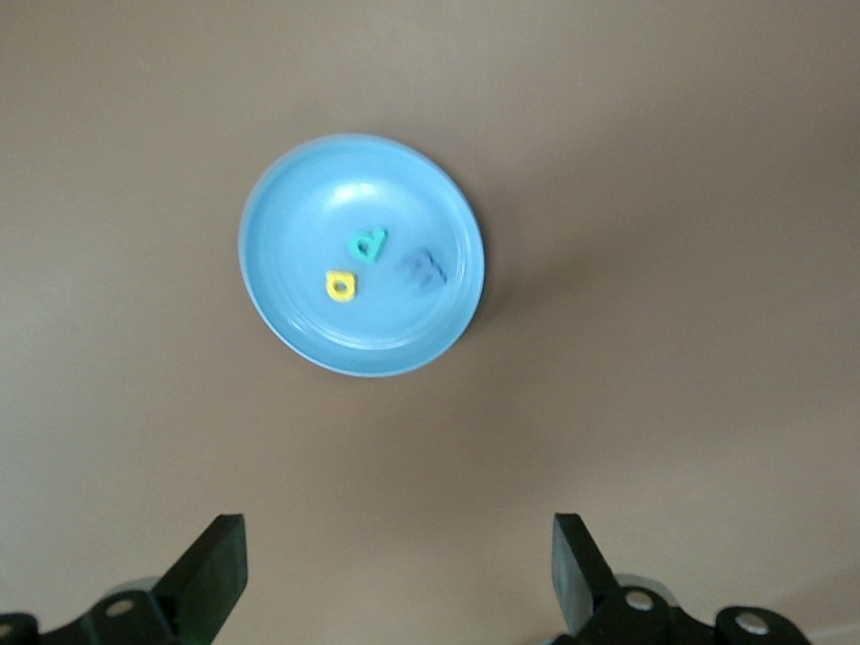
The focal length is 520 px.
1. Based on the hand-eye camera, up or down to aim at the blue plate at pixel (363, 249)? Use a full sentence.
To aim directly at the blue plate at pixel (363, 249), the end effector must shift, in its own camera frame, up.
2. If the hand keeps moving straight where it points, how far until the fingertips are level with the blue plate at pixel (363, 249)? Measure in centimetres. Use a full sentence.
Along the tool axis, the blue plate at pixel (363, 249) sits beyond the tool tip by 28.0 cm.
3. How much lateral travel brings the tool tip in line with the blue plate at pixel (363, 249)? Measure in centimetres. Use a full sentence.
Relative to the jaws, the side-to-side position of the blue plate at pixel (363, 249) is 4.9 cm left.
